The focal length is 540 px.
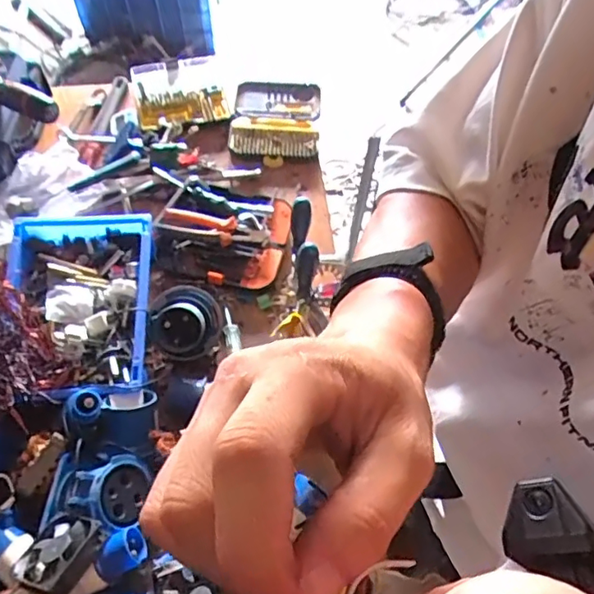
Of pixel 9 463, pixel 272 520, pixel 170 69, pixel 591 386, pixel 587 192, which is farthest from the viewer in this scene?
pixel 170 69

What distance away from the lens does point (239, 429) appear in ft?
0.44

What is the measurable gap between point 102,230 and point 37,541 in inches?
19.75

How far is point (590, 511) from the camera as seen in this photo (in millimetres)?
332

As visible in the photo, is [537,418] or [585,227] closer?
[585,227]

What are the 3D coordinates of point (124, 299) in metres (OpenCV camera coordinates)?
(-0.267, 0.004, 0.835)

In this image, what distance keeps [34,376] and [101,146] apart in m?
0.61

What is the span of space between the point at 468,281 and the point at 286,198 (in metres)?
0.74

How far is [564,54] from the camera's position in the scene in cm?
29.1

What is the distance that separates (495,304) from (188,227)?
0.67 metres

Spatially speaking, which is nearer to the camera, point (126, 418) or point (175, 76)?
point (126, 418)

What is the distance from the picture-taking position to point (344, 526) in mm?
146

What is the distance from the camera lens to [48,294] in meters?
0.84

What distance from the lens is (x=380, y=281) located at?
0.945 ft

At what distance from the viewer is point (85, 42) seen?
255.2 cm

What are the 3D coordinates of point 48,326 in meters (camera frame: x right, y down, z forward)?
(-0.375, 0.044, 0.814)

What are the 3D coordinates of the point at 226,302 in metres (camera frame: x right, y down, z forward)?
(-0.123, 0.009, 0.933)

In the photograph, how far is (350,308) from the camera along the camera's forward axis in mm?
277

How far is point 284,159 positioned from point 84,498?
78.0 cm

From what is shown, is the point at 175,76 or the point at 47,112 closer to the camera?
the point at 47,112

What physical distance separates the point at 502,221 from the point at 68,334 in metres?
0.64

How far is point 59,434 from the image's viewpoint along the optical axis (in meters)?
0.72

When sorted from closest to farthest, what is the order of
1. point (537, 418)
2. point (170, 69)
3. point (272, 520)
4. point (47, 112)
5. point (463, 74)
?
1. point (272, 520)
2. point (537, 418)
3. point (463, 74)
4. point (47, 112)
5. point (170, 69)
